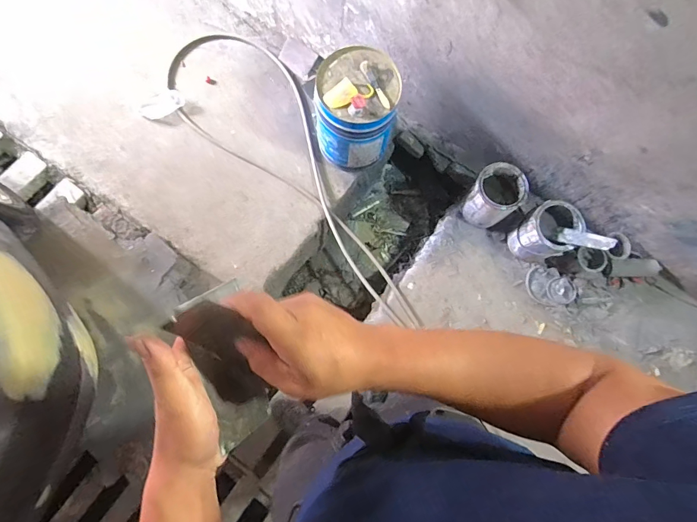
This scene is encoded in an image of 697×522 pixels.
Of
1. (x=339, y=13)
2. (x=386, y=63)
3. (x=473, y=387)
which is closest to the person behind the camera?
(x=473, y=387)

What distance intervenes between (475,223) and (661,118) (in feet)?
2.036

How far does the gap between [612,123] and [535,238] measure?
40.2 cm

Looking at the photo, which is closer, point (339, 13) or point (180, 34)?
point (339, 13)

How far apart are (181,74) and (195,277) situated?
85.0 cm

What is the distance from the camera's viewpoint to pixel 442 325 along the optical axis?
137.7cm

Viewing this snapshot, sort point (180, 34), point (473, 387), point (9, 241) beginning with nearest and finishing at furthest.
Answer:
1. point (473, 387)
2. point (9, 241)
3. point (180, 34)

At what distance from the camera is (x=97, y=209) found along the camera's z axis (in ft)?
4.816

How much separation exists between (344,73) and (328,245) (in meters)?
0.696

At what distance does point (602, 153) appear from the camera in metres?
1.181

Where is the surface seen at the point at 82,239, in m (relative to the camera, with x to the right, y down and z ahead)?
(-0.982, -0.078, 1.412)

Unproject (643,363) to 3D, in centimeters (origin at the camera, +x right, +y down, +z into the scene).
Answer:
(111.7, 39.1, 145.2)

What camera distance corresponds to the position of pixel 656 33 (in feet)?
2.640

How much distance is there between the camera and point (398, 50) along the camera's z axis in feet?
4.298

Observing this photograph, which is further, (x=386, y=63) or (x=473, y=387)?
(x=386, y=63)

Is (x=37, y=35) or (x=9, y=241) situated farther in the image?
(x=37, y=35)

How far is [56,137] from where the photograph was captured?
4.980 feet

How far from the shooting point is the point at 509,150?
1.402 meters

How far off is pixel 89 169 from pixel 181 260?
0.538m

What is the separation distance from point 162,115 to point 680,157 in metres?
1.751

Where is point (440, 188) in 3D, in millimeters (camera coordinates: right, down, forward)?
(427, -334, 1772)

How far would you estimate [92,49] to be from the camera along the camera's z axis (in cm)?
159.1

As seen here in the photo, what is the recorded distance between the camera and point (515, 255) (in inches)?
57.23
